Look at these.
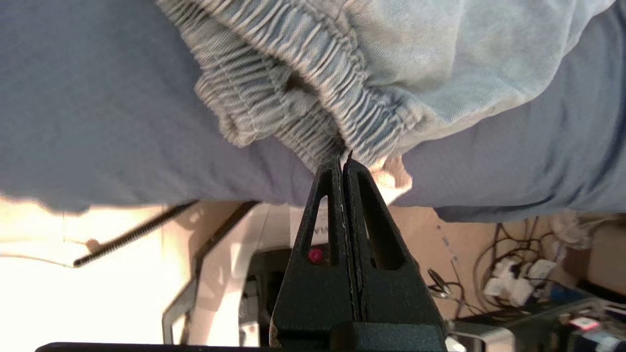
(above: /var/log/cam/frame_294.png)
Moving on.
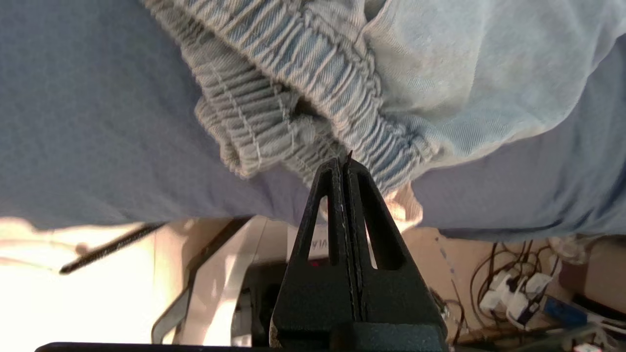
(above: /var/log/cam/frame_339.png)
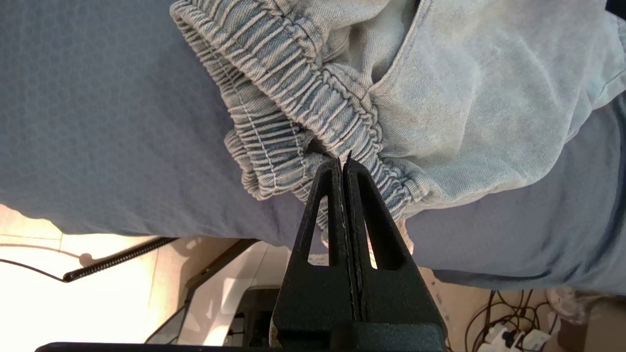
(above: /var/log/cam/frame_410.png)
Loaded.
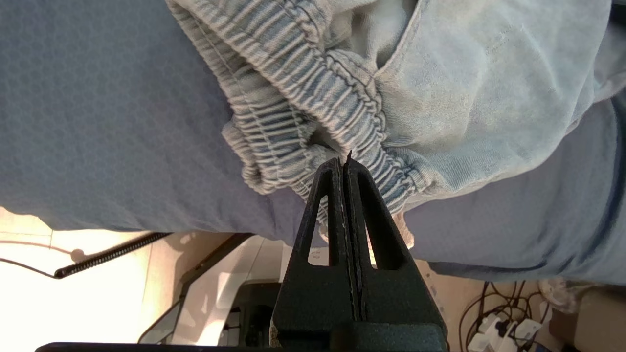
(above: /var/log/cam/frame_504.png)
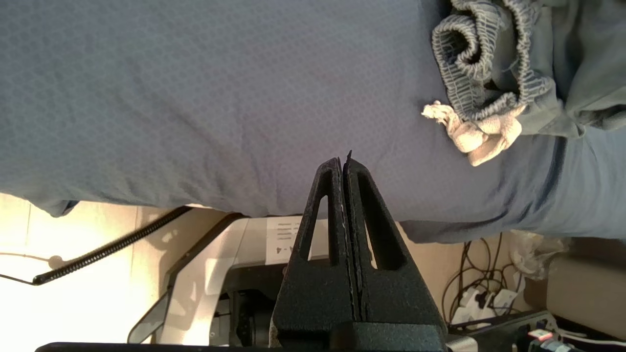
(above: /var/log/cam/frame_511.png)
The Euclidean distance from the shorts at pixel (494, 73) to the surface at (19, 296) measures 38 inches.
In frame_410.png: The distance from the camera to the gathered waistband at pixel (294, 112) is 7 inches.
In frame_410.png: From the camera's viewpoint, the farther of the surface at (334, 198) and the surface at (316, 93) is the surface at (316, 93).
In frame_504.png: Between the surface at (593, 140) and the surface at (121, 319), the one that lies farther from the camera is the surface at (121, 319).
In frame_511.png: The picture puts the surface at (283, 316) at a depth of 3 inches.
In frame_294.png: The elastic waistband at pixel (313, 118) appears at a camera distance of 9 inches.
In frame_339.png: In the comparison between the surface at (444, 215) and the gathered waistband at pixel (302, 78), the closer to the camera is the gathered waistband at pixel (302, 78).
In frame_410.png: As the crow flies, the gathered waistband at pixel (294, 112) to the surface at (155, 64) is 5 inches.
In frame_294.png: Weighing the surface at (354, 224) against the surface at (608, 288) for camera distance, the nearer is the surface at (354, 224).
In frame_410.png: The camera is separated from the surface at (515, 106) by 11 inches.
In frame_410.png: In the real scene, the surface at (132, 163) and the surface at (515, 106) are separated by 13 inches, point to point.
